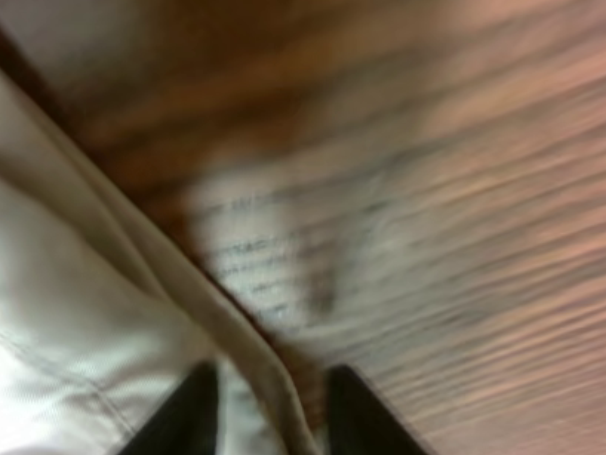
Estimate how far the spot at pixel 151,116 lies from the spot at pixel 414,294 in the physical scene. I need it in mm. Roughly is fine.

approx 66 mm

Where along the depth axis is the spot at pixel 42,186, counting from the camera, in mm? Roughly is fine.

82 mm, roughly.

Which is nearest the camera out of the spot at pixel 580,424 and the spot at pixel 297,362?

That would be the spot at pixel 297,362.

Given the spot at pixel 151,116 and the spot at pixel 414,294, return the one farther from the camera.

The spot at pixel 414,294 sits farther back.

Tell me how far it is between the spot at pixel 297,362 and the spot at pixel 42,186. I need it in mm. Roughly is fine.

It's about 67 mm.

Can you tell how far the spot at pixel 588,368 is from the camera, in mm? Roughly is fine.

129 mm from the camera.

What's the z-distance of the spot at pixel 274,289 from the camera, in mm? Roughly is fine.

Roughly 101 mm.

